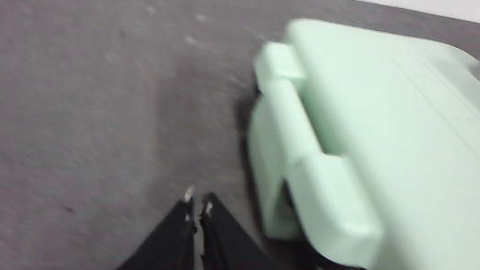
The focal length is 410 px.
- Figure out the distance from the fingertips to the lid at column 375, row 112. Use centimeters.
- 15.3 centimetres
